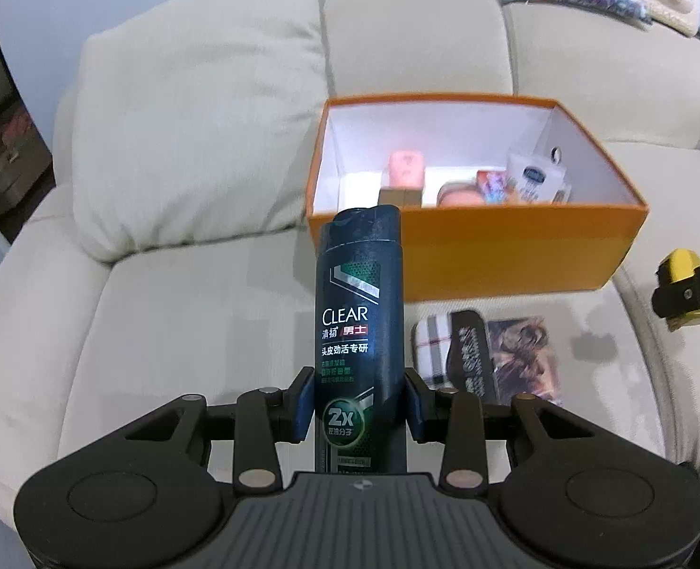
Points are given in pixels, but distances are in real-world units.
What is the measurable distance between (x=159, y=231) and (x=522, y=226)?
414mm

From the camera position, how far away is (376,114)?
1.231 feet

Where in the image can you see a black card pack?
[469, 354]

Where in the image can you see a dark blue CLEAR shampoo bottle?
[360,317]

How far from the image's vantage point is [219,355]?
1.033ft

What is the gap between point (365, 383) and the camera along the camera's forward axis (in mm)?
123

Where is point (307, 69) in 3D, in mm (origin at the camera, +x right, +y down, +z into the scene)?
(-58, -279, 397)

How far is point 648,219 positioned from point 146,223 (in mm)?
664

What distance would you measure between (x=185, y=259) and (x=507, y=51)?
0.576m

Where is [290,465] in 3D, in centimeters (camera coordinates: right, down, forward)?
(-4.7, 13.7, 24.1)

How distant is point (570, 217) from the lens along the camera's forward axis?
8.66 inches

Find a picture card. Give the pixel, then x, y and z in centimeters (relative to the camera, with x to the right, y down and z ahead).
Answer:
(525,354), at (14.8, 5.9, 26.8)

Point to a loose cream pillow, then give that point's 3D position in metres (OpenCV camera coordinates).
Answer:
(195,117), at (-0.191, -0.204, 0.368)

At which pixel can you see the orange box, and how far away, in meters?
(479, 240), 0.245 meters

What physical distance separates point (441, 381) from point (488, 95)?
0.318 metres

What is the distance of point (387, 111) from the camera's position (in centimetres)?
37.1

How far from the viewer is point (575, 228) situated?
0.750ft

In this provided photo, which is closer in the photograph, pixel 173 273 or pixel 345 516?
pixel 345 516

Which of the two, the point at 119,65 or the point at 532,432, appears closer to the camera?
the point at 532,432

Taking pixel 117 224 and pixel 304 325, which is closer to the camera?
pixel 304 325

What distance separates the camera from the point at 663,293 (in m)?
0.189

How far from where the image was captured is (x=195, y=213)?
393mm
